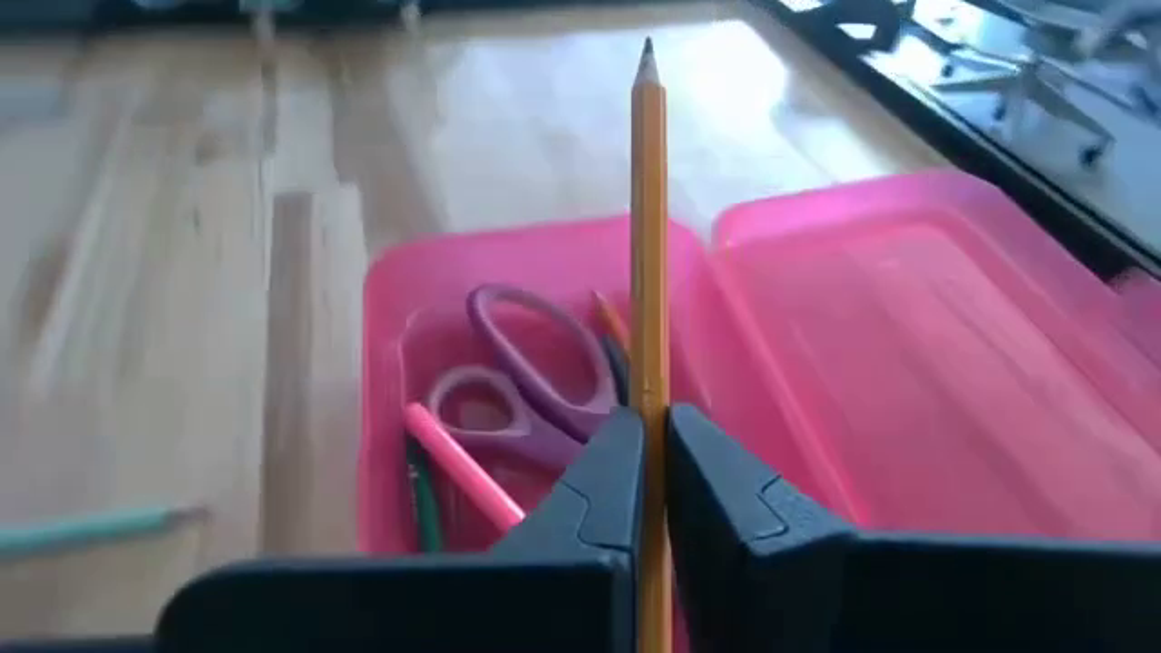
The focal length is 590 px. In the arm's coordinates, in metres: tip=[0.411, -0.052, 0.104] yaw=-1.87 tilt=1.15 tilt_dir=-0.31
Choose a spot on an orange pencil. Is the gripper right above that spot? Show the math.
Orange pencil: pixel (648, 236)
Where the gripper would land: (647, 429)
Offset right in the picture ~ -0.001 m
Offset up in the picture ~ 0.027 m
Picture right, in the arm's axes = (cos(yaw), sin(yaw)) = (cos(-1.87), sin(-1.87)) = (-0.295, -0.956)
Picture up, in the arm's axes = (-sin(yaw), cos(yaw)) = (0.956, -0.295)
Move = offset right * picture right + offset up * picture up = -0.001 * (-0.295, -0.956) + 0.027 * (0.956, -0.295) = (0.026, -0.007) m
Target = tip + move = (0.411, -0.052) + (0.026, -0.007) = (0.437, -0.059) m
Distance to move = sqrt(0.026**2 + (-0.007)**2) = 0.027 m
Lined up (within 0.02 m)? 0.027 >= 0.02, so no
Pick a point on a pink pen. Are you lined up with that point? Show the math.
Pink pen: pixel (461, 461)
Where the gripper would land: (647, 429)
Offset right in the picture ~ -0.054 m
Offset up in the picture ~ 0.048 m, after correcting for the viewing angle (in raw pixels, the point is below the landing spot)
Picture right, in the arm's axes = (cos(yaw), sin(yaw)) = (cos(-1.87), sin(-1.87)) = (-0.295, -0.956)
Picture up, in the arm's axes = (-sin(yaw), cos(yaw)) = (0.956, -0.295)
Move = offset right * picture right + offset up * picture up = -0.054 * (-0.295, -0.956) + 0.048 * (0.956, -0.295) = (0.062, 0.037) m
Target = tip + move = (0.411, -0.052) + (0.062, 0.037) = (0.473, -0.015) m
Distance to move = sqrt(0.062**2 + 0.037**2) = 0.072 m
Lined up (within 0.02 m)? 0.072 >= 0.02, so no
